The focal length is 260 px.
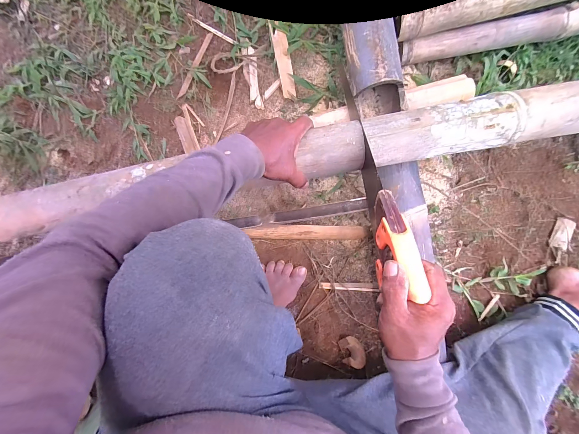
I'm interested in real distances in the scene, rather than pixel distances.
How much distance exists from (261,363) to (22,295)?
179 millimetres

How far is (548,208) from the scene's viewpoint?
61.5 cm

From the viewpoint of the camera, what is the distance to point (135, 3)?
627mm

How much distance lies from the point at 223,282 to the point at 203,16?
0.729 meters

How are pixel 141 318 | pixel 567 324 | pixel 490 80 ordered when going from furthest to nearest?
pixel 490 80 → pixel 567 324 → pixel 141 318

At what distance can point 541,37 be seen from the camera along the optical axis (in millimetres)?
588

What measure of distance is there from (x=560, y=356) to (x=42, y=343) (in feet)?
2.435

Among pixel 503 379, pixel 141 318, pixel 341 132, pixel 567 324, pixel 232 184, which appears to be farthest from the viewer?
pixel 567 324

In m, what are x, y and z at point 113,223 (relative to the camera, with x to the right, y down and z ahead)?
(-0.153, 0.005, 0.228)

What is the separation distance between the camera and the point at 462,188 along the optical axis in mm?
616

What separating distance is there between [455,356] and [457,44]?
0.671 m

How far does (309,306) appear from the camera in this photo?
1.928ft

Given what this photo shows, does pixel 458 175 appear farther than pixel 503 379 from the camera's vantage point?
Yes

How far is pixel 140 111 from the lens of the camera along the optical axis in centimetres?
61.6

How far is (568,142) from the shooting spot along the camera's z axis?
0.616 meters

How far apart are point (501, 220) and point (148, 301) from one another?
2.435ft

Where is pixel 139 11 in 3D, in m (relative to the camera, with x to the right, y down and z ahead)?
(-0.359, -0.493, 0.629)

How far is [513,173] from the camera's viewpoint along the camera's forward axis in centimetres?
62.7

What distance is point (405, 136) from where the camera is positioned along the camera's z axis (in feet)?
1.291

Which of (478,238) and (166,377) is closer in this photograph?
(166,377)

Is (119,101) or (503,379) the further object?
(119,101)

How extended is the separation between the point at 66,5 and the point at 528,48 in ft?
3.675

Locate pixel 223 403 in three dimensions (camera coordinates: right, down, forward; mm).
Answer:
(-55, 155, 218)
